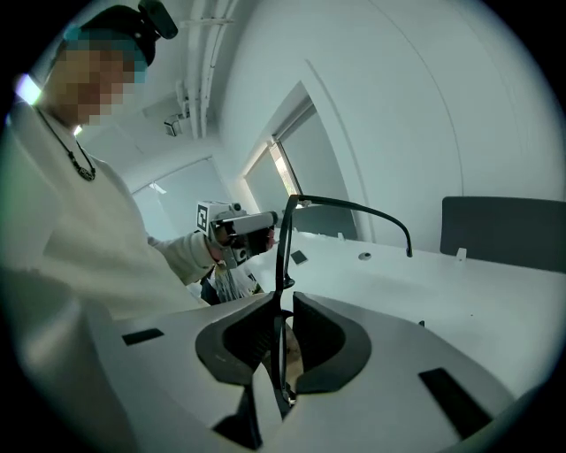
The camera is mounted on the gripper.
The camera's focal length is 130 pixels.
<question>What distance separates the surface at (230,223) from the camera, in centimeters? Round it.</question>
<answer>24 centimeters</answer>
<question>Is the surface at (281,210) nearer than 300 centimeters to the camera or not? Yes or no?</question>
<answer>yes</answer>
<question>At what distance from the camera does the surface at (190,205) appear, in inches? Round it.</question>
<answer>84 inches</answer>
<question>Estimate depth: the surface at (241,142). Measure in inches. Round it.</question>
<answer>61 inches</answer>
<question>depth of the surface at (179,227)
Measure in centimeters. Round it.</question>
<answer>207 centimeters</answer>
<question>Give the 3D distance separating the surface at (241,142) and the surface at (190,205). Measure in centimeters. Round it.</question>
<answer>149 centimeters</answer>
